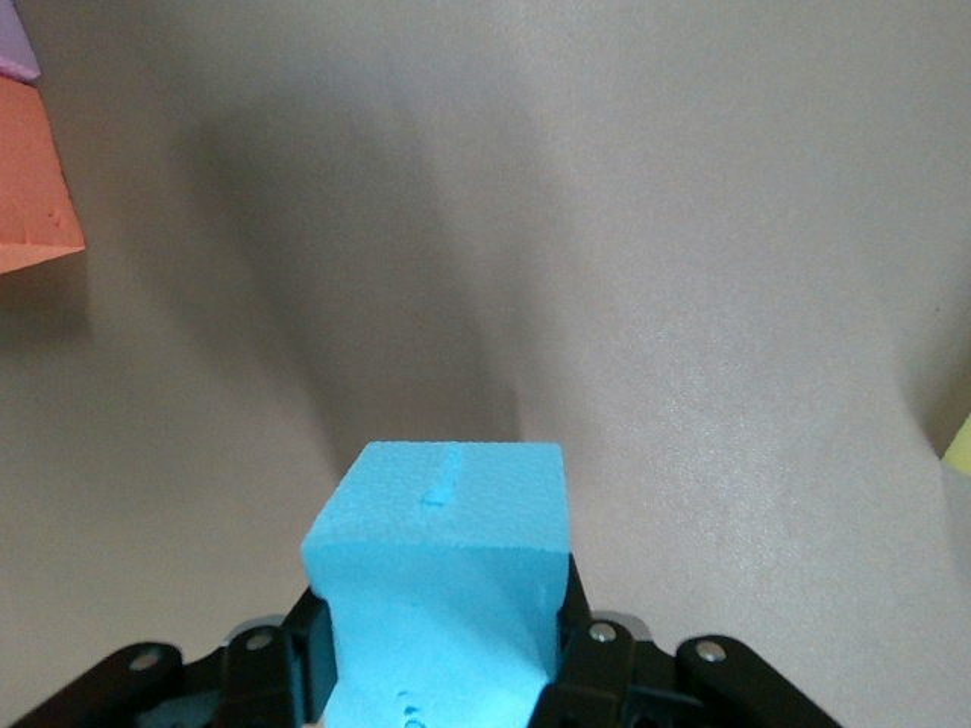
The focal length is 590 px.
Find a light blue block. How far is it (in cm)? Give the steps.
Pixel: (436, 552)
Opposite edges: (311, 585), (565, 585)
Size in the image = 565 - 311 = 254 px
Actual size: about 5.5 cm
Distance = focal length * actual size / size in the image = 590 * 5.5 / 254 = 12.8 cm
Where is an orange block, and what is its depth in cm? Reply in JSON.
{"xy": [38, 220], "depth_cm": 20.9}
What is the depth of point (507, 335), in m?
0.21
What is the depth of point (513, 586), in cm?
12.4
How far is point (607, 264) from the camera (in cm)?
20.7
